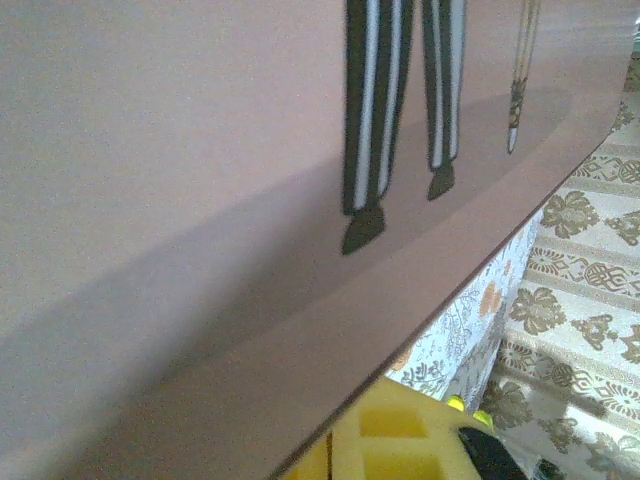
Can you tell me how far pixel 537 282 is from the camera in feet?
1.802

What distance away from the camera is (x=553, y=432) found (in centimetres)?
50.6

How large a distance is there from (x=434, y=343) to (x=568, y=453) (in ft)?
1.127

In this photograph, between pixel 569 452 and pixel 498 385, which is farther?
pixel 498 385

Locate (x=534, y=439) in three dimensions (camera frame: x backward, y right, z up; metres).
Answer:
(-0.517, 0.283, -0.267)

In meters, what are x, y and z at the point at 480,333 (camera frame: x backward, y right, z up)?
(-0.419, 0.170, -0.100)

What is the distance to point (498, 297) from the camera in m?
0.437

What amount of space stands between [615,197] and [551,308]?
169 mm

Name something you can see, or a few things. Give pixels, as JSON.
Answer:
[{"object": "pink box lid", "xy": [201, 200]}]

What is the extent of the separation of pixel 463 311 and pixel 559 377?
275 mm

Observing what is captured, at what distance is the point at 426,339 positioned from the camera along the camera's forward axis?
0.972 feet

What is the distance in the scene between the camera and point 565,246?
53.6 centimetres

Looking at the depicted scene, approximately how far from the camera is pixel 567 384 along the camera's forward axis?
1.661ft

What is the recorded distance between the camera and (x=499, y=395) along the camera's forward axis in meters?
0.552

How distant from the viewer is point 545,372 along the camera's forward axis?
0.523m

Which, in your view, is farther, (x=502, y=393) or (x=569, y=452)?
(x=502, y=393)

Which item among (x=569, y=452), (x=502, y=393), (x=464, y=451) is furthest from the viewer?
(x=502, y=393)

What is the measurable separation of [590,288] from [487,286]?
222mm
